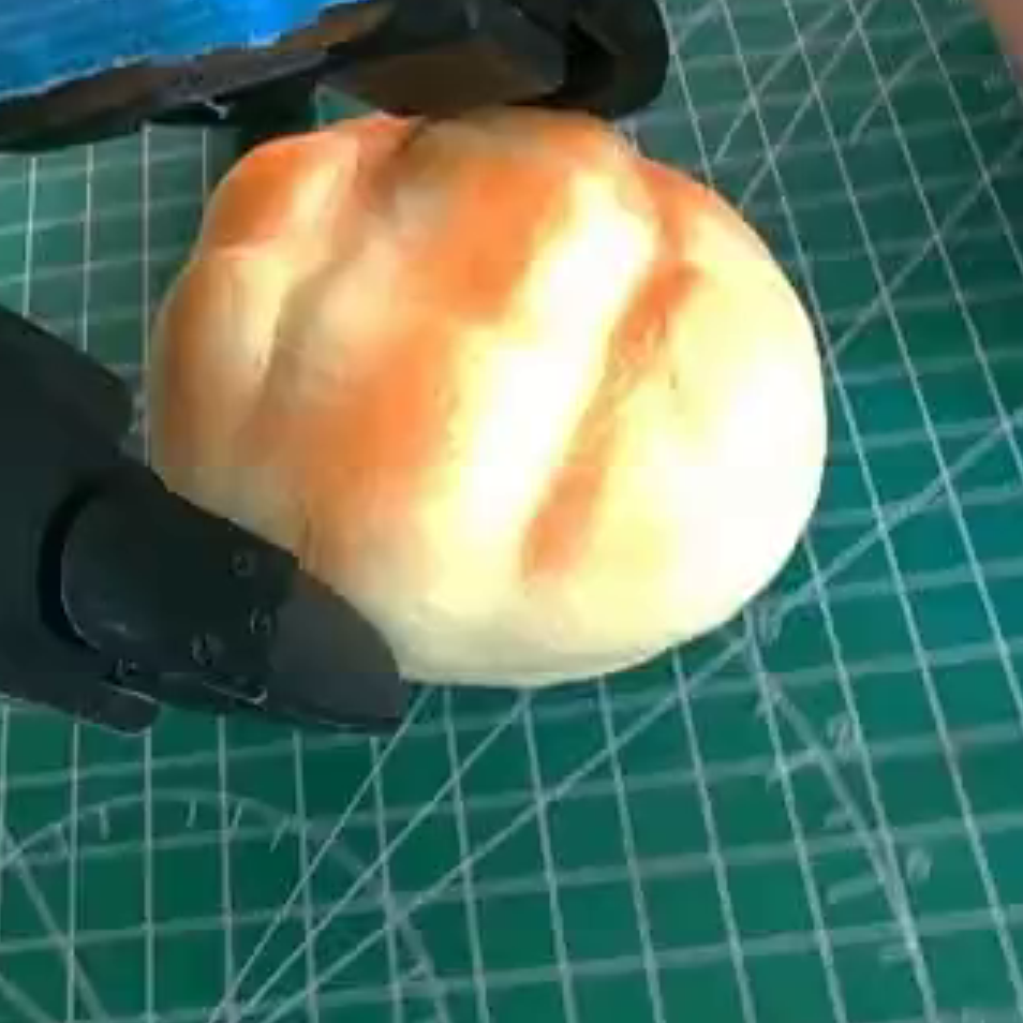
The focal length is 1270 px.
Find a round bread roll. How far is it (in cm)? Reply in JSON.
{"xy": [477, 361], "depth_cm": 13.3}
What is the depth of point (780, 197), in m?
0.192
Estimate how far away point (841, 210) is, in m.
0.189
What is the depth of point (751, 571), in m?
0.140
